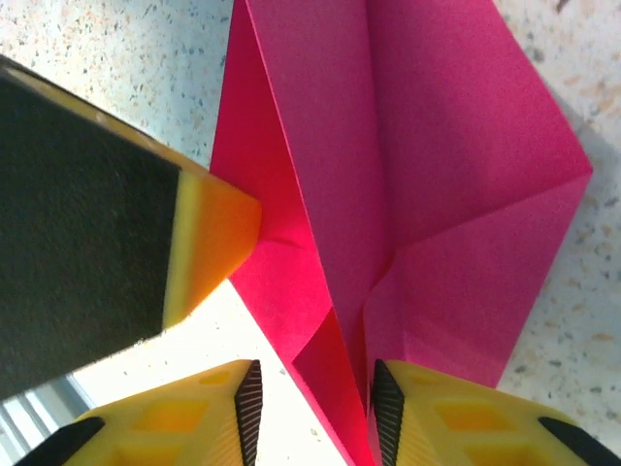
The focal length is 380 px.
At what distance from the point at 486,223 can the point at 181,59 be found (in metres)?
0.13

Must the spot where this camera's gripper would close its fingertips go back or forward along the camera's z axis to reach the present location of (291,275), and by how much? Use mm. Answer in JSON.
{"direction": "forward", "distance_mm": 28}

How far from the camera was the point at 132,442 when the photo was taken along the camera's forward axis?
0.183 ft

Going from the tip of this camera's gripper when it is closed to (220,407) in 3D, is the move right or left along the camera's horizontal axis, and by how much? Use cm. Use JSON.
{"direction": "left", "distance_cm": 1.7}

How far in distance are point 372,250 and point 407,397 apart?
0.139 feet

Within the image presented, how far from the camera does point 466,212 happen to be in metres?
0.10

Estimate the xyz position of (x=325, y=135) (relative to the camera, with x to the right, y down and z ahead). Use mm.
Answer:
(3, -23, 86)

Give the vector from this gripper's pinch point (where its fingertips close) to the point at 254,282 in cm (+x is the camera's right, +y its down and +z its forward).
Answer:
(-2.0, -2.0, 3.1)

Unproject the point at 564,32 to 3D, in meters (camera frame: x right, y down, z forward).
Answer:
(0.060, -0.048, 0.089)

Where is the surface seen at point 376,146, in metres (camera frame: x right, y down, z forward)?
(0.018, -0.026, 0.108)

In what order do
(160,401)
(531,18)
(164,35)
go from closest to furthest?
1. (160,401)
2. (531,18)
3. (164,35)

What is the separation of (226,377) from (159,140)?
0.12 metres

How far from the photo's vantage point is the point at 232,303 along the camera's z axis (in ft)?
0.48

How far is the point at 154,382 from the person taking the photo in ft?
0.58

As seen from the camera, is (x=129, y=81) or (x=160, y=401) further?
(x=129, y=81)

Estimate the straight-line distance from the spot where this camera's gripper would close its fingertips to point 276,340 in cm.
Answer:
3.8

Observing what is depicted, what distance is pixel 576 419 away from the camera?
0.10 metres

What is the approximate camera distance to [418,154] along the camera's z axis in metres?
0.11

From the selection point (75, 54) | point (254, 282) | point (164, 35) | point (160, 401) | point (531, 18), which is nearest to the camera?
point (160, 401)

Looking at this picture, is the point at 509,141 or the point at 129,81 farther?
the point at 129,81

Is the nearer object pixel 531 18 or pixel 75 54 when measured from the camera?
pixel 531 18

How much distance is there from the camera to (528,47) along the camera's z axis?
0.09 meters

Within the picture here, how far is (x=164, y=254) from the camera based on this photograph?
0.242 ft

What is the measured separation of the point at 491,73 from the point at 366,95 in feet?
0.10

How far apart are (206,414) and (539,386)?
86 mm

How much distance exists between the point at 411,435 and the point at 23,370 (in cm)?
6.8

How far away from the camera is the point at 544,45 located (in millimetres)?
91
